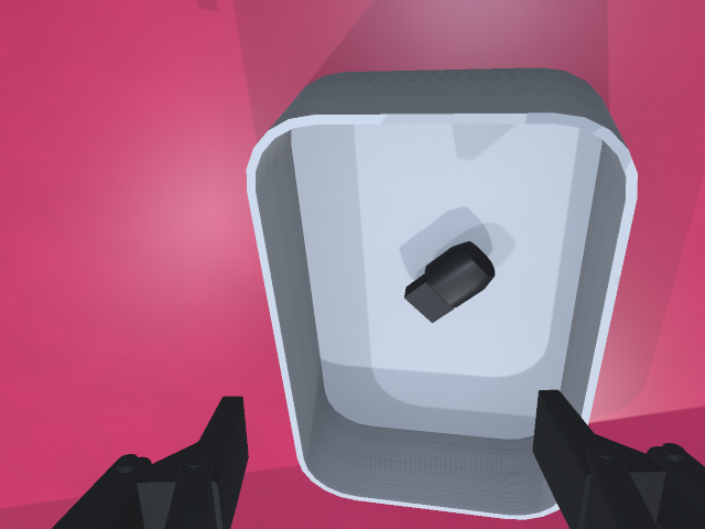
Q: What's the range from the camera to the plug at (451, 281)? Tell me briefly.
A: Close to 8.2 in.
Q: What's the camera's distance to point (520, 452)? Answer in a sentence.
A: I'd estimate 10.3 in.
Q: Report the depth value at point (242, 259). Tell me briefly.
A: Close to 9.6 in.
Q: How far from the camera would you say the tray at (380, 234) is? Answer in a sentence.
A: That's 8.7 in.
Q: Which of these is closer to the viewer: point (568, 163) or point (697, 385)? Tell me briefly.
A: Point (568, 163), it seems.
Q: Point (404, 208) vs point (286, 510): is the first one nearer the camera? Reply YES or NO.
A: YES
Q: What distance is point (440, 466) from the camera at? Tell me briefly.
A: Looks like 10.2 in.
